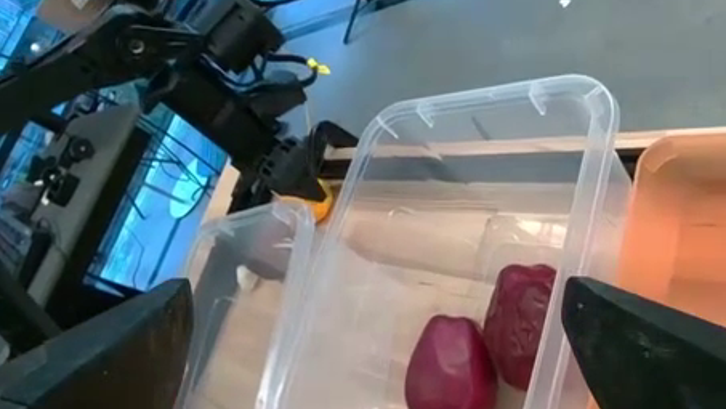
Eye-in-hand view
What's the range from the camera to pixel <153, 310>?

About 8.7 cm.

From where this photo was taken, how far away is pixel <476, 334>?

About 39.0 cm.

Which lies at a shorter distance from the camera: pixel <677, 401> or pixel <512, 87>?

Pixel <677, 401>.

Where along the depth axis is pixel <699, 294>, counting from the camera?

About 34.1 cm.

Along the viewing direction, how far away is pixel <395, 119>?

About 39.1 cm.

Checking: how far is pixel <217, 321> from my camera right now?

About 71.5 cm.

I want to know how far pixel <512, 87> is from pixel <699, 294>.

About 18.2 cm.

